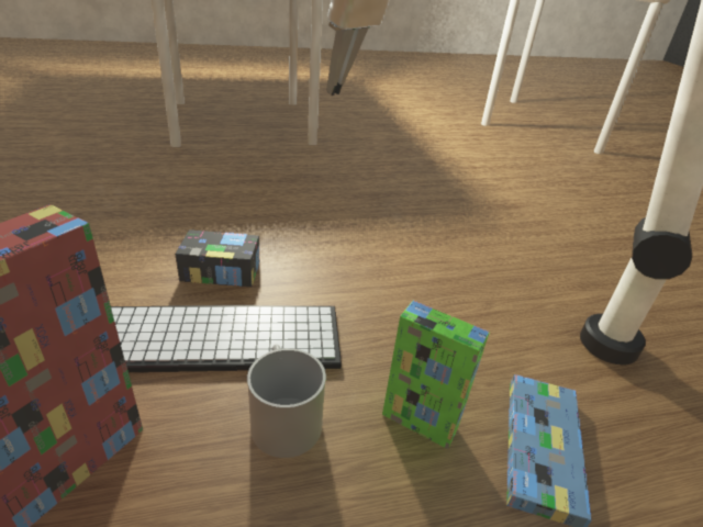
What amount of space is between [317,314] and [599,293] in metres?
0.540

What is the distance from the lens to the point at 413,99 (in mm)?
1894

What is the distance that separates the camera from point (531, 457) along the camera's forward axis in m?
0.581

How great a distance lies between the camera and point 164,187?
112.1 centimetres

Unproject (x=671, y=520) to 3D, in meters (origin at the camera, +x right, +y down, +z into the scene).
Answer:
(0.366, 0.295, 0.552)

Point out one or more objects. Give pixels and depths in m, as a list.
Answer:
- mug (286, 387): 0.634 m
- box (546, 453): 0.586 m

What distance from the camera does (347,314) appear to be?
0.802 metres

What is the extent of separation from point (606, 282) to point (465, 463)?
54.5cm

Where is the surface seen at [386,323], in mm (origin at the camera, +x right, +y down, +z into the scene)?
(57, 98, 792)

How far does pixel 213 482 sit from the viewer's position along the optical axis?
0.545m

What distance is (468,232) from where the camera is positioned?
1.063 meters

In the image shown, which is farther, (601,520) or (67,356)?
(601,520)

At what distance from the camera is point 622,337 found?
0.744 m

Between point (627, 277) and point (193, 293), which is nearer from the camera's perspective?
point (627, 277)

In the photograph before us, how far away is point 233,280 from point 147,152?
64.3cm

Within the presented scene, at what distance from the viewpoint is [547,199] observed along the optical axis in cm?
123.6

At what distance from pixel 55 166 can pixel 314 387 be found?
95.0 centimetres

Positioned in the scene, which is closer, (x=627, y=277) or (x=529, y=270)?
(x=627, y=277)
